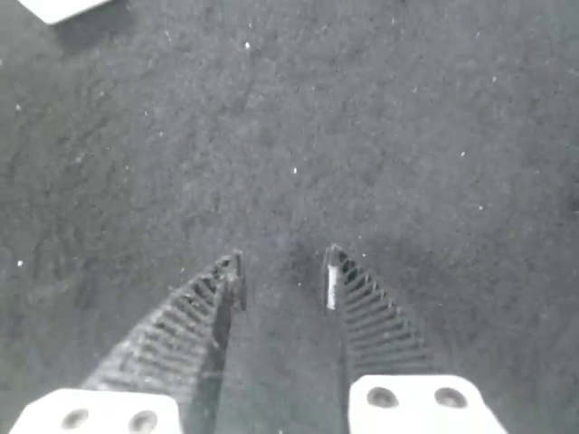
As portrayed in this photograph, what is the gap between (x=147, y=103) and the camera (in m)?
0.15

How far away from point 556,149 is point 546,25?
0.04m

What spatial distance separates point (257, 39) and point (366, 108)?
1.78 inches

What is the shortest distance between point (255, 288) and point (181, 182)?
0.05 meters

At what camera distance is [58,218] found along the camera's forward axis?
5.87 inches

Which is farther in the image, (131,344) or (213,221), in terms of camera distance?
(213,221)

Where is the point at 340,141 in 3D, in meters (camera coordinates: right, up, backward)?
(0.020, 0.024, -0.143)

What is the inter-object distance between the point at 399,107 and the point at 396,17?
0.101ft

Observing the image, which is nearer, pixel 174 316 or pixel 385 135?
pixel 174 316

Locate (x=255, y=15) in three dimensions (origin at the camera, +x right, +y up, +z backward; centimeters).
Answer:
(-1.0, 6.8, -14.4)

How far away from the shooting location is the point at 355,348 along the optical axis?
9.0cm

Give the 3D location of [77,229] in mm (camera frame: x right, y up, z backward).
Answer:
(-75, -7, -149)

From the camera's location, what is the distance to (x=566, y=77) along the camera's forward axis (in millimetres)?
139

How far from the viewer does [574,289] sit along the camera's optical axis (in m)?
0.14

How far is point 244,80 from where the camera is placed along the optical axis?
14.5 centimetres

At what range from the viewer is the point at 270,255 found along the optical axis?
0.14 metres

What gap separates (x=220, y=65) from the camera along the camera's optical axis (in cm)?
14.5

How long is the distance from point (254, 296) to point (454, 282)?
6.9cm

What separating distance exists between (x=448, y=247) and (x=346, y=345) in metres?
0.07

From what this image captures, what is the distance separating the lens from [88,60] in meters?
0.15

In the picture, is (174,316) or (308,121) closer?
(174,316)
